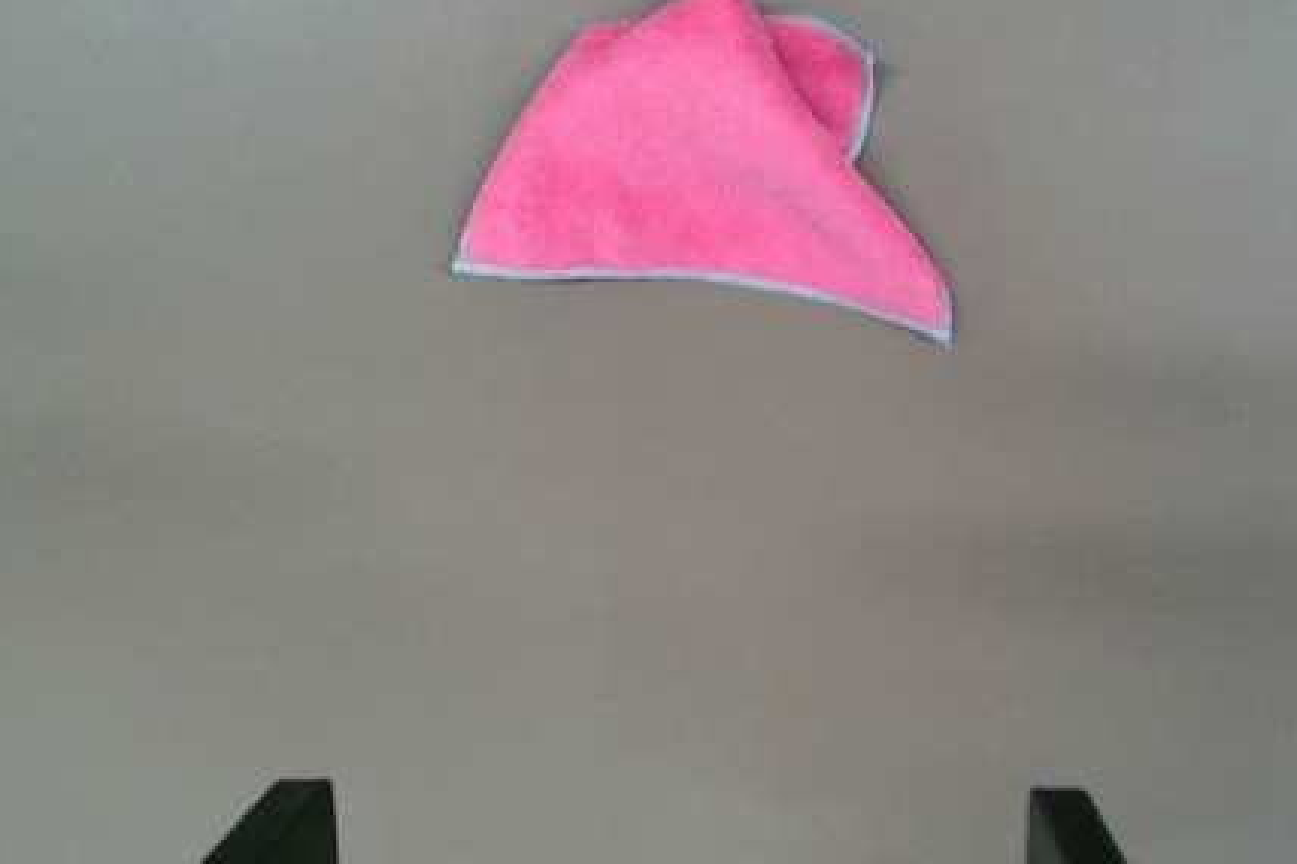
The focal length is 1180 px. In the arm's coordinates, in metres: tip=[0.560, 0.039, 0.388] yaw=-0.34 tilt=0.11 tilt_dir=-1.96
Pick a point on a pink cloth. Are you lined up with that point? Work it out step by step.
Pink cloth: pixel (686, 150)
Going straight down, the gripper lands at: (743, 325)
Gap right in the image ~ -0.022 m
Gap up in the image ~ 0.081 m
Image right, in the arm's axes = (cos(yaw), sin(yaw)) = (cos(-0.34), sin(-0.34)) = (0.943, -0.333)
Image up, in the arm's axes = (-sin(yaw), cos(yaw)) = (0.333, 0.943)
Move = gap right * image right + gap up * image up = -0.022 * (0.943, -0.333) + 0.081 * (0.333, 0.943) = (0.006, 0.084) m
Target = tip + move = (0.560, 0.039) + (0.006, 0.084) = (0.566, 0.123) m
Distance to move = sqrt(0.006**2 + 0.084**2) = 0.084 m
Lined up (within 0.02 m)? 0.084 >= 0.02, so no
